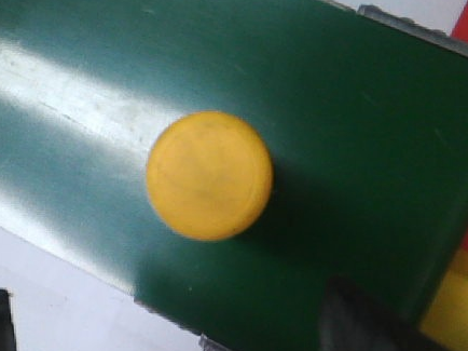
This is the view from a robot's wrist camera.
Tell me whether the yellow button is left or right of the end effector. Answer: right
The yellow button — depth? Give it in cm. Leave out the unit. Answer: 14.8
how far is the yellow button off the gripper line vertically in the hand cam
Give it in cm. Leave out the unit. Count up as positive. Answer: 2.1
